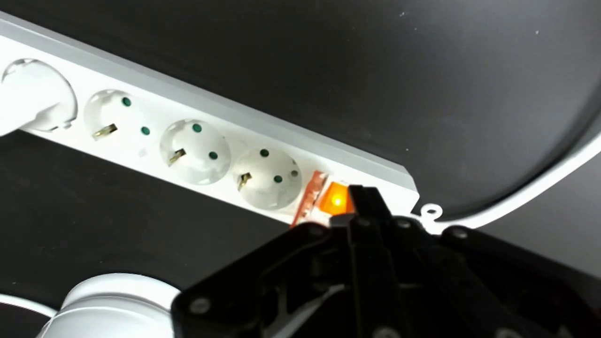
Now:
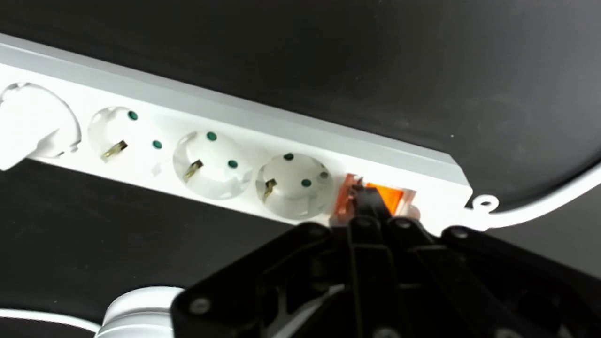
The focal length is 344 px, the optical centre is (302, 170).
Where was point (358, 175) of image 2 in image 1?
[323, 174]
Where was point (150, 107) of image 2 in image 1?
[146, 94]
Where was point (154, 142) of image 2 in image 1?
[142, 129]
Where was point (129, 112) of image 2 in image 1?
[124, 99]
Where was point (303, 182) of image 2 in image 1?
[275, 178]
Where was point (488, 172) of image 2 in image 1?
[435, 184]
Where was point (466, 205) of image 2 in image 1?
[413, 211]
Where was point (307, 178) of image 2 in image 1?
[279, 175]
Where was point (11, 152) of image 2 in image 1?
[9, 120]
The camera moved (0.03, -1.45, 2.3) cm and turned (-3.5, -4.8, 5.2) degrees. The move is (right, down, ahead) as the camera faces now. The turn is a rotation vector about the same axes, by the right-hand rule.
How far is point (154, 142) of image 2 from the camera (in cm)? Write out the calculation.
Same point in image 1: (142, 129)
Lens distortion: small
Corrected for the turn = (142, 129) rotated by (3.5, 4.8, -5.2) degrees = (171, 122)
Parallax in y = 122 - 142 = -20 px
Pixels from centre = 122 - 170 = -48 px
Depth = (focal length * move down - pixels from centre * move ahead) / parallax = (344 * (-1.45) - (-48) * 2.3) / (-20) = (-498.8 - (-110.4)) / (-20) = -388.4 / (-20) = 19.4 cm
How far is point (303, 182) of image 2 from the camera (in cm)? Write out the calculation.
Same point in image 1: (275, 178)
Lens distortion: small
Corrected for the turn = (275, 178) rotated by (3.5, 4.8, -5.2) degrees = (304, 158)
Parallax in y = 158 - 182 = -24 px
Pixels from centre = 158 - 170 = -12 px
Depth = (focal length * move down - pixels from centre * move ahead) / parallax = (344 * (-1.45) - (-12) * 2.3) / (-24) = (-498.8 - (-27.6)) / (-24) = -471.2 / (-24) = 19.6 cm
